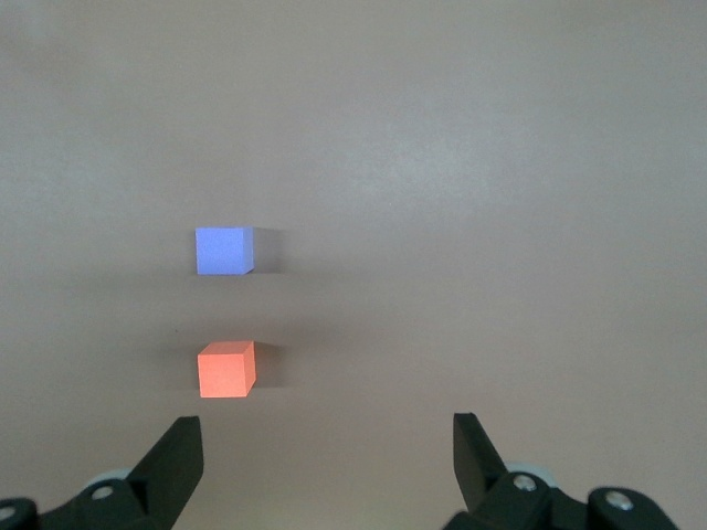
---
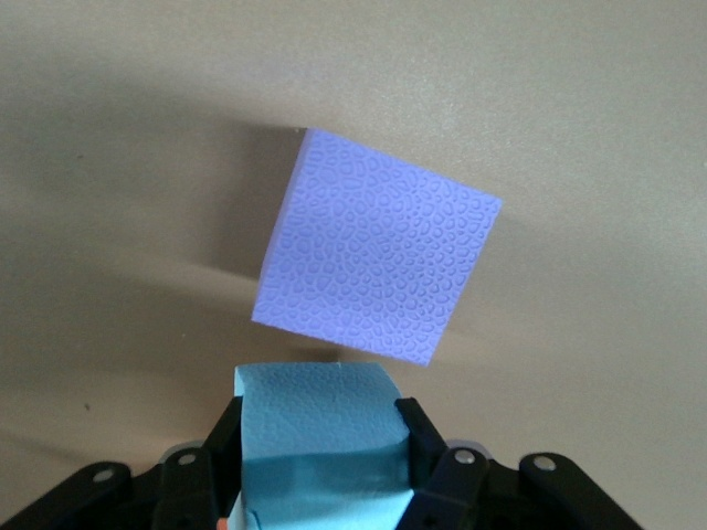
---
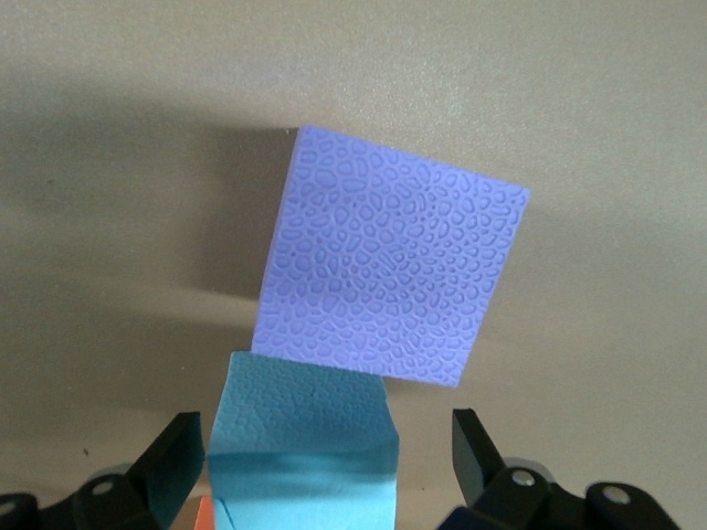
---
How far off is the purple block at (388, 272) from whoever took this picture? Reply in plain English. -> About 103mm.
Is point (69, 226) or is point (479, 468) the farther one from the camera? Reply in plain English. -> Point (69, 226) is deeper.
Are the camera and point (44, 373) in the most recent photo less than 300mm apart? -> Yes.
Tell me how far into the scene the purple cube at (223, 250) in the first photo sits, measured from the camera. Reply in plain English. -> 541mm or so.
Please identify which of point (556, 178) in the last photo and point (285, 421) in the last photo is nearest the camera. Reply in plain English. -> That's point (285, 421) in the last photo.
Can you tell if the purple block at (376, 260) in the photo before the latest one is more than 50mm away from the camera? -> Yes.
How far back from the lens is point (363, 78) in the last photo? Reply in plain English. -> 145mm from the camera.
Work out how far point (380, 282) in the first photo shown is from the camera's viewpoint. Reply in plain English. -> 612mm, roughly.
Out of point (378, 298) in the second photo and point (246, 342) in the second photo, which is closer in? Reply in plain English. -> point (378, 298) in the second photo
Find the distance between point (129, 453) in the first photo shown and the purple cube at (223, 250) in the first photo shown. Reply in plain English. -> Just about 366mm.
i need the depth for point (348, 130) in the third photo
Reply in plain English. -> Point (348, 130) in the third photo sits about 149mm away.
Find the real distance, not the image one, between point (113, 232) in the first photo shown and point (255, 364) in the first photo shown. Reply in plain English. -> Straight line: 274mm.
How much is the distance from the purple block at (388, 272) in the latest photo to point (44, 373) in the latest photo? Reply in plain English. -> Roughly 143mm in a straight line.
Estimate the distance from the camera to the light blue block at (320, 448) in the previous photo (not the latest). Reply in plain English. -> It's roughly 122mm from the lens.
